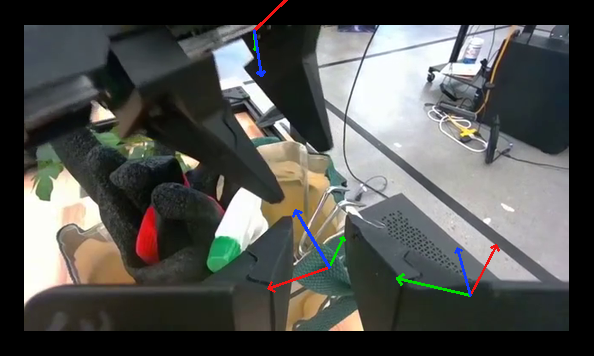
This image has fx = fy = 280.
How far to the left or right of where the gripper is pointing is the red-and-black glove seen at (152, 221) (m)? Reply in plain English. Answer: The lateral shift required before the jaws line up with the red-and-black glove seen at (152, 221) is 0.091 m left.
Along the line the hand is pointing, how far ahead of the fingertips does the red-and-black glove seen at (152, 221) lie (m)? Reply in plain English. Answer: The along-axis distance from the fingertips to the red-and-black glove seen at (152, 221) works out to 0.042 m.
